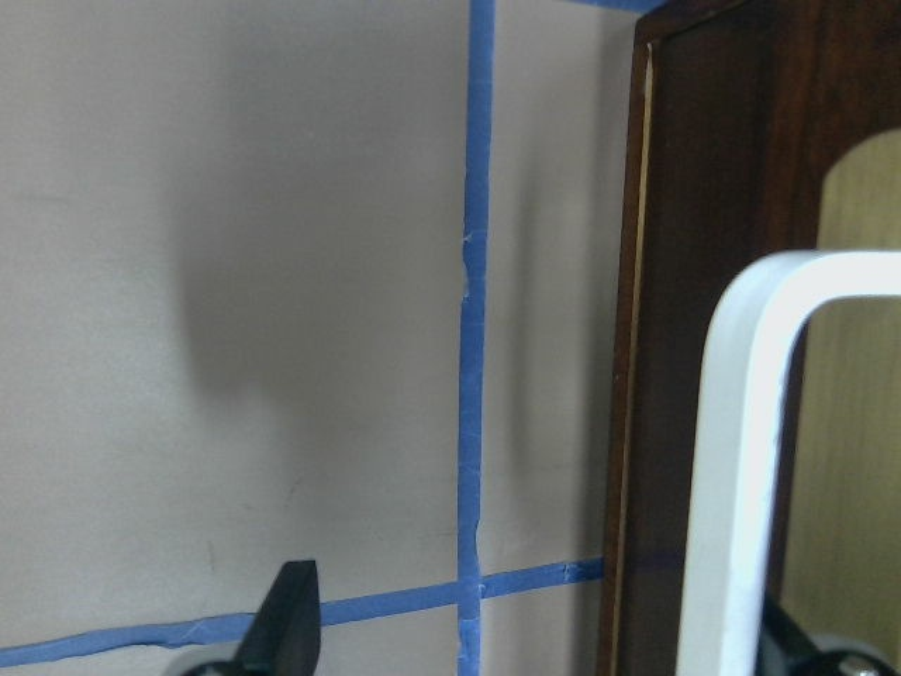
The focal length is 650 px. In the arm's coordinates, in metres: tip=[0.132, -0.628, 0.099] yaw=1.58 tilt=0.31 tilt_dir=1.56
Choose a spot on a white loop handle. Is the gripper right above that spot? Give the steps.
White loop handle: pixel (739, 466)
Where the gripper would land: (407, 457)
Gap right in the image ~ 0.041 m
Gap up in the image ~ 0.032 m
Image right, in the arm's axes = (cos(yaw), sin(yaw)) = (cos(1.58), sin(1.58)) = (-0.009, 1.000)
Image up, in the arm's axes = (-sin(yaw), cos(yaw)) = (-1.000, -0.009)
Move = gap right * image right + gap up * image up = 0.041 * (-0.009, 1.000) + 0.032 * (-1.000, -0.009) = (-0.032, 0.041) m
New position = tip + move = (0.132, -0.628) + (-0.032, 0.041) = (0.100, -0.587) m
Distance to move = sqrt((-0.032)**2 + 0.041**2) = 0.052 m
Lined up (within 0.02 m)? 0.052 >= 0.02, so no
